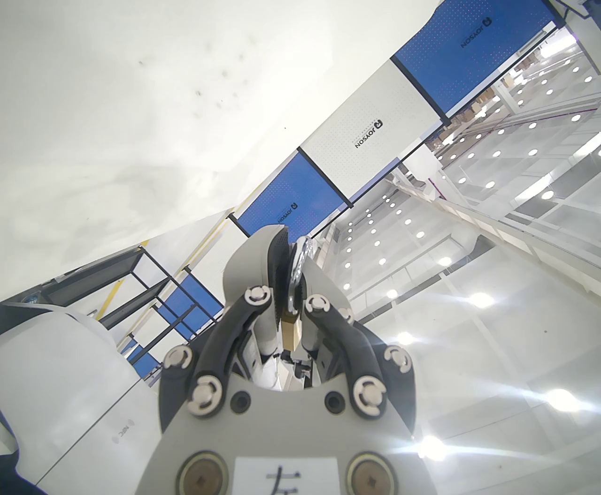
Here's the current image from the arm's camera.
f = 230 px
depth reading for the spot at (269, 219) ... 3.30 metres
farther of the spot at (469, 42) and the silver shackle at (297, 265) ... the spot at (469, 42)
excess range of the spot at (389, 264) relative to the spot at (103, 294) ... 3.99 metres
